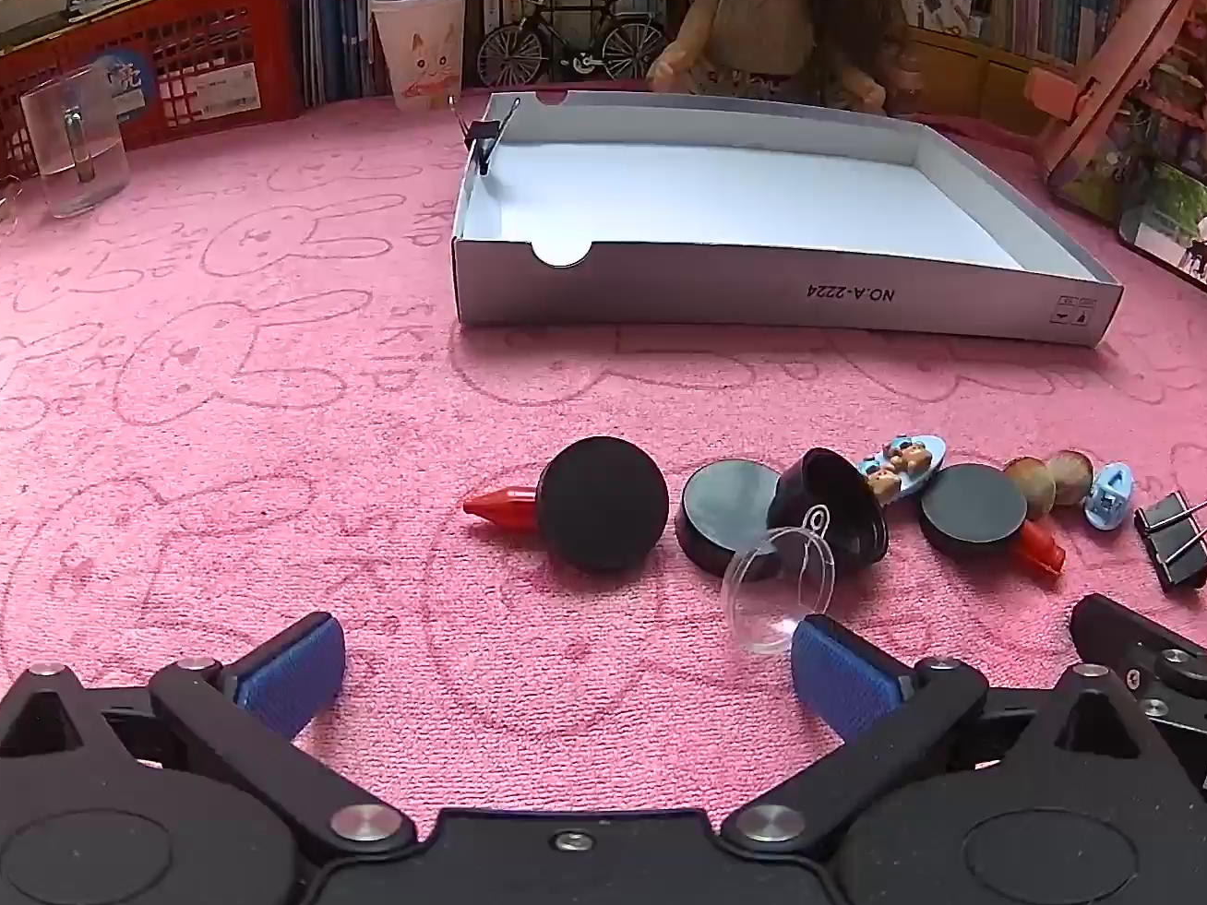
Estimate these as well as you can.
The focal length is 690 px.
### In the frame, which way do you look from the red basket located at (144, 70) to find the black round cap located at (603, 504): down or up?
down

### If the black round cap located at (603, 504) is your reference, is the white box located at (762, 296) up or down in this image?
up

### Which direction, right or left, would a robot push the paper cup to get it to the black round cap located at (603, 504)?
right

### The white box located at (762, 296) is the target. Which way does the red basket located at (144, 70) have to move in the image to reach it, right or left?
right

### If the paper cup is your reference, is the black round cap located at (603, 504) up or down in this image?
down

### Does the black round cap located at (603, 504) have a width below 2cm? Return a boolean.
false

